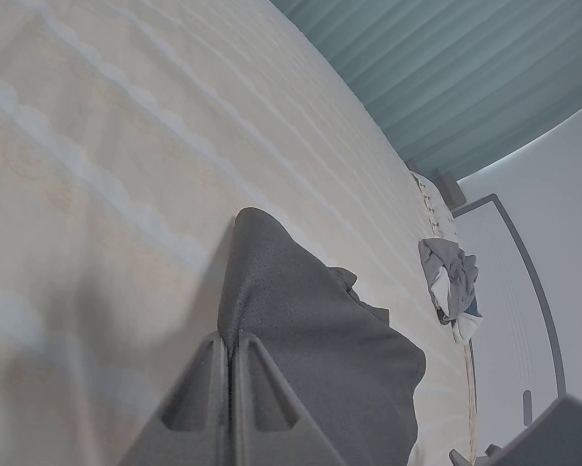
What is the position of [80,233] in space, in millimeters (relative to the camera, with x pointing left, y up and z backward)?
(91, -2, -81)

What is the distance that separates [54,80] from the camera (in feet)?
0.26

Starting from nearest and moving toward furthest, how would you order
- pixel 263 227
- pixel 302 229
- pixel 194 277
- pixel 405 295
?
pixel 194 277 → pixel 263 227 → pixel 302 229 → pixel 405 295

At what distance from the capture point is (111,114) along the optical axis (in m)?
0.11

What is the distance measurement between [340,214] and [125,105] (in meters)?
0.26

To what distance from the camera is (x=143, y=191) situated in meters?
0.11

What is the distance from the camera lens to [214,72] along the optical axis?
0.21 meters

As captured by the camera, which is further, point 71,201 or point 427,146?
point 427,146

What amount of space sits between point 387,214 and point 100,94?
0.52 meters

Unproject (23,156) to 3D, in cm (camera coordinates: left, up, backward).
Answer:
(11.8, 3.3, -6.3)

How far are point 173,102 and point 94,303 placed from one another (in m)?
0.15

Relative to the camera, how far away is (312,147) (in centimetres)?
33.1

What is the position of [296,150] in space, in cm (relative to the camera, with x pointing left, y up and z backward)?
(-0.8, 9.8, -28.4)

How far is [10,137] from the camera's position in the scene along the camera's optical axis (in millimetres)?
58

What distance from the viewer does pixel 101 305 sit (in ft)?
0.26

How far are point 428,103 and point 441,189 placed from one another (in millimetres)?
636

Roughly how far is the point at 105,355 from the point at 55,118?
12.3cm

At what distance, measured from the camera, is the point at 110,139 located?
0.10 meters

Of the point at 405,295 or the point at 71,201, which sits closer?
the point at 71,201

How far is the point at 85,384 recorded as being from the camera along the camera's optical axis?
65mm

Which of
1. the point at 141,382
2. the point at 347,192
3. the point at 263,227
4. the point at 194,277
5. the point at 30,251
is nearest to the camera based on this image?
the point at 30,251

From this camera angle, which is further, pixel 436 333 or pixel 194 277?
pixel 436 333

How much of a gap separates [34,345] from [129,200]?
8.1 centimetres
